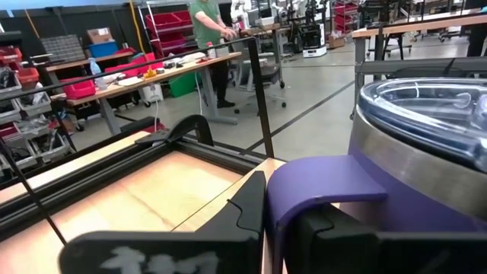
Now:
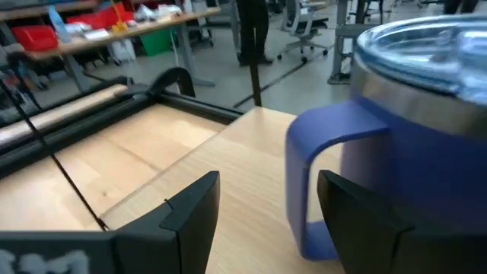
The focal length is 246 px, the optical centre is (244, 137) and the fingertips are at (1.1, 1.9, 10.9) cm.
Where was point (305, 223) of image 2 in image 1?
out of view
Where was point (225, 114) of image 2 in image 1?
[239, 164]
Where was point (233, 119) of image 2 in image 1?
[247, 170]
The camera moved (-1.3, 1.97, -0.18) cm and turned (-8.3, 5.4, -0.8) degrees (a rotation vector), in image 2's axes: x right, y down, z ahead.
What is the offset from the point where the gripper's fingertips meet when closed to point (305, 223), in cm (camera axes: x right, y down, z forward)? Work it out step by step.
Match in image 1: out of view, so can't triangulate
Depth by eye ≈ 10.2 cm
Right of the camera = (x - centre x) * depth / focal length = (305 - 244) * 10.2 / 246 = 2.5 cm
Down from the camera = (y - centre y) * depth / focal length = (223 - 137) * 10.2 / 246 = 3.6 cm
From the fingertips = (right, down, depth) - fingertips = (2.5, 3.6, 10.2) - (1.1, 1.9, 10.9) = (1.4, 1.7, -0.7) cm
Would closing now pinch that exact spot? maybe
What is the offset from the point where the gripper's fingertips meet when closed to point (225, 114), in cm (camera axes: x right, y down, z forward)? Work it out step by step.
Match in image 1: (239, 164)
Lens distortion: small
Without the rotation = (239, 164) rotated by (8.3, -5.4, 0.8) degrees = (216, 128)
Shift in y = 128 - 114 = 14 px
Pixels from centre = 128 - 137 = -9 px
Depth = (focal length * move down - pixels from centre * move ahead) / shift = (246 * 1.97 - (-9) * (-0.18)) / 14 = (484.62 - 1.62) / 14 = 483 / 14 = 34.5 cm
Right of the camera = (x - centre x) * depth / focal length = (225 - 244) * 34.5 / 246 = -2.7 cm
Down from the camera = (y - centre y) * depth / focal length = (114 - 137) * 34.5 / 246 = -3.2 cm
From the fingertips = (right, down, depth) - fingertips = (-2.7, -3.2, 34.5) - (1.1, 1.9, 10.9) = (-3.8, -5.1, 23.6) cm
Would closing now pinch that exact spot? no
